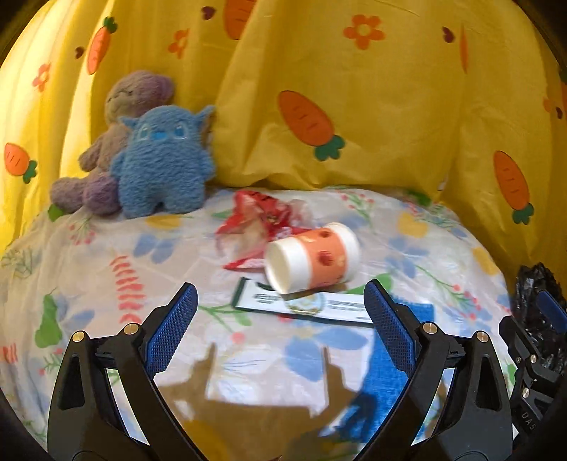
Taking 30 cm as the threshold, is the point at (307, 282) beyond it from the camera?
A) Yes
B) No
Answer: B) No
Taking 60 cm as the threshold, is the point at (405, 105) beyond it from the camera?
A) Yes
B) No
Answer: B) No
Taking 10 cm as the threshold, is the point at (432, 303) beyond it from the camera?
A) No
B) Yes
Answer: B) Yes
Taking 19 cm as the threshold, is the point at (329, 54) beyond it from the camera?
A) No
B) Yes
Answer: B) Yes
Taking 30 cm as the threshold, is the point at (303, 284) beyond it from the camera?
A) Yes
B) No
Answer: B) No
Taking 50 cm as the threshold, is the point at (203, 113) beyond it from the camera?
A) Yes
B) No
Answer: B) No
